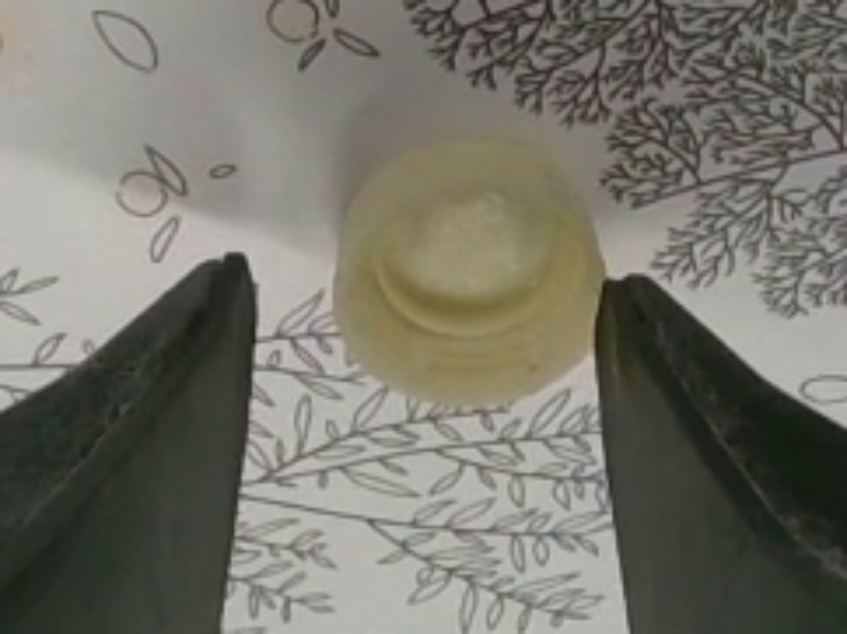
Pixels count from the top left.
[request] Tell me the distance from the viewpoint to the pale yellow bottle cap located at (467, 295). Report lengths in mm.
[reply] 159 mm
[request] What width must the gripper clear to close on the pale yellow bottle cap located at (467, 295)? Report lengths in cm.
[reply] 3.1 cm
